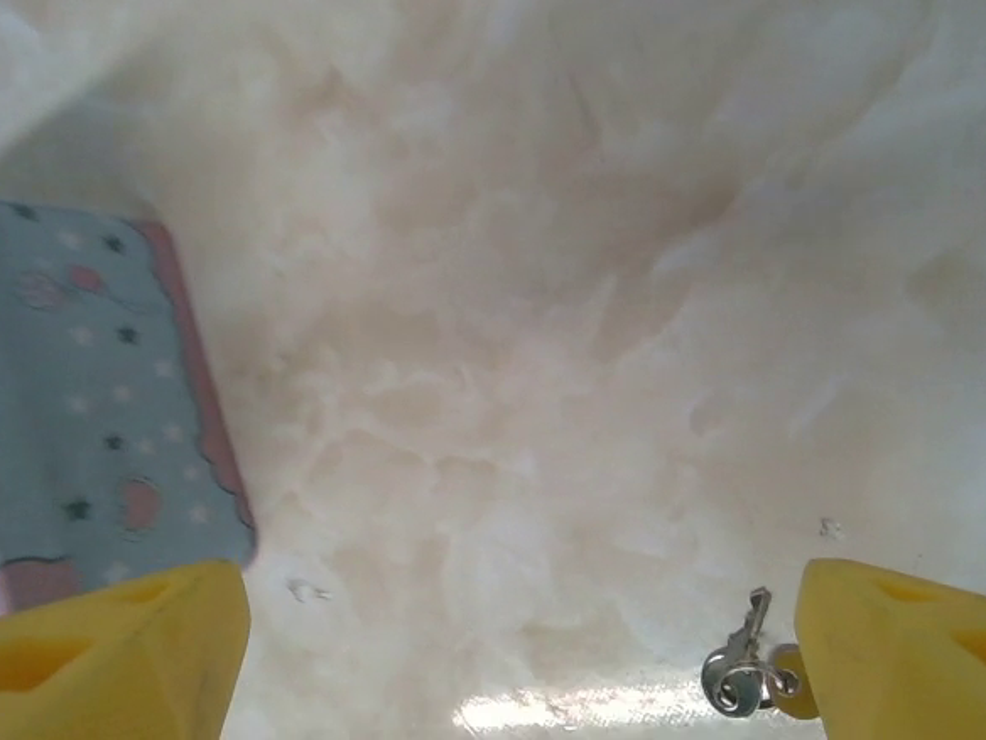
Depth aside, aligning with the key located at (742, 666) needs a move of 5.2 cm right and 6.4 cm down.
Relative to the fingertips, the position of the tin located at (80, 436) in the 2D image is higher.
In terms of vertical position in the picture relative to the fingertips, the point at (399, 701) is further down.
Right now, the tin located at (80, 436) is 14.2 cm from the gripper tips.
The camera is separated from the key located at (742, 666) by 15.5 cm.
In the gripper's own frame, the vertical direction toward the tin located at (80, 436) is down.
